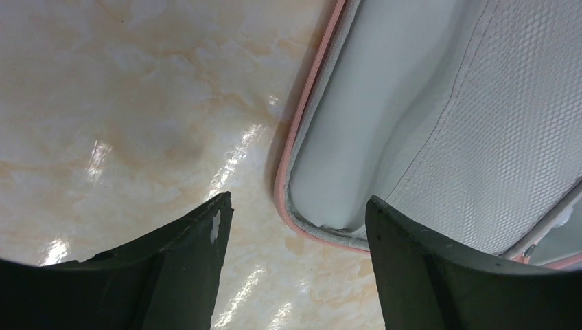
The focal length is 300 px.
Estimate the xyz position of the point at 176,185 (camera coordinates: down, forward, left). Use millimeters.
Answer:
(11, 163, 66)

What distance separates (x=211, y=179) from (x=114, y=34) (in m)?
0.084

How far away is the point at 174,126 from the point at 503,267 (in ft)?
0.462

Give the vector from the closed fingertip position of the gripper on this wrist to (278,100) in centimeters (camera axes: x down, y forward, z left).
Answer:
(-5.5, 1.6, 1.0)

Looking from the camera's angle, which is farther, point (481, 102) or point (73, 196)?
point (481, 102)

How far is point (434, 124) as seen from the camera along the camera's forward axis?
17.5 cm

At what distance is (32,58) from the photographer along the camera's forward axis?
4.36 inches

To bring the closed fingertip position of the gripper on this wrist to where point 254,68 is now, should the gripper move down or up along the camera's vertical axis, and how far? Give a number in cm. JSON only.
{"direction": "up", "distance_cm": 6.8}

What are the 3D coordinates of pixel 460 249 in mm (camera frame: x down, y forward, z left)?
(23, 81, -46)

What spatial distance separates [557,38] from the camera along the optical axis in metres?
0.167

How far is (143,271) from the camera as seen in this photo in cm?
6.7

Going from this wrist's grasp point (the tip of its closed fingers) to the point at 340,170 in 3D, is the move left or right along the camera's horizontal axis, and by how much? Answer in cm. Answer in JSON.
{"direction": "right", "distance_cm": 2.8}

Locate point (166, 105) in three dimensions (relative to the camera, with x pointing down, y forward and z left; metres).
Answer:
(-0.028, 0.141, 0.062)

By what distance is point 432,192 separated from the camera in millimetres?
197

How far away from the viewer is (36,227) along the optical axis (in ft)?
0.462

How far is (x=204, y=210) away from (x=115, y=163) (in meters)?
0.059

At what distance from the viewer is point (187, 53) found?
134 mm

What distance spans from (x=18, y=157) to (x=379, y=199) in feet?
0.517

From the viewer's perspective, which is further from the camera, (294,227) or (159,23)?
(294,227)

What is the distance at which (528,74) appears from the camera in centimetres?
17.4

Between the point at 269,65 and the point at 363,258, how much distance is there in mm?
215

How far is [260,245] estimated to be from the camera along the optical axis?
21.7 centimetres

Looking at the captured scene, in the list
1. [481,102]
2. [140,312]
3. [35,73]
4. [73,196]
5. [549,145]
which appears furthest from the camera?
[549,145]

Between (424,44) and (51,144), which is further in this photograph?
(424,44)

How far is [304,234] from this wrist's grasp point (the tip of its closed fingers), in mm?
56

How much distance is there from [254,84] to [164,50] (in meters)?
0.045

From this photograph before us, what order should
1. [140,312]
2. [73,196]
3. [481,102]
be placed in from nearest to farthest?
1. [140,312]
2. [73,196]
3. [481,102]
